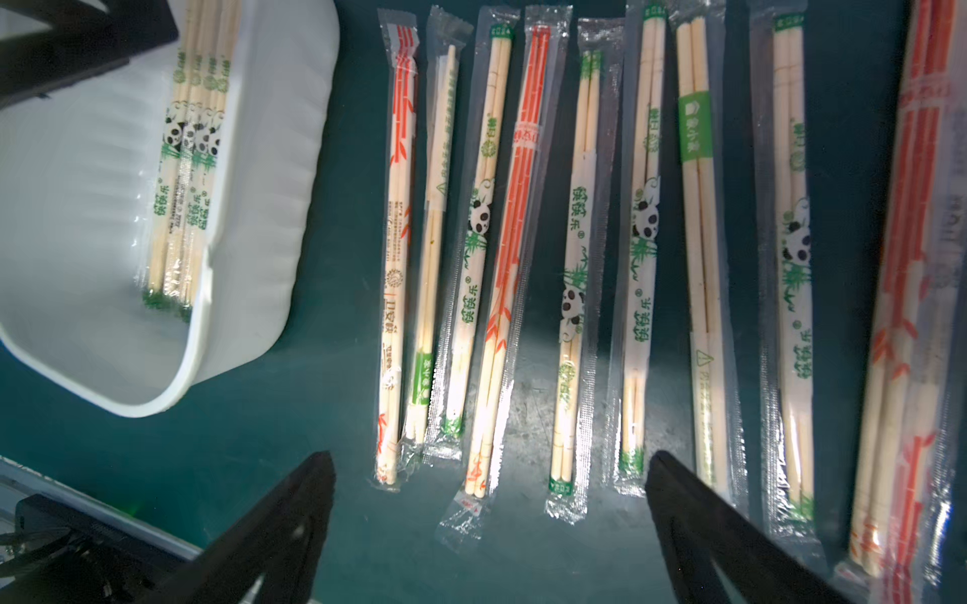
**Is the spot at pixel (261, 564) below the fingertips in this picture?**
yes

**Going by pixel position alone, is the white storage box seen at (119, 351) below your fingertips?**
no

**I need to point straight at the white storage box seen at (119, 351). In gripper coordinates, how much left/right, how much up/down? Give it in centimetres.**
left by 21.3 / down by 3.1

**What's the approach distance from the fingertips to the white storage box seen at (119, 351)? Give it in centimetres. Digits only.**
9.7

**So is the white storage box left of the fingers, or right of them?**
left

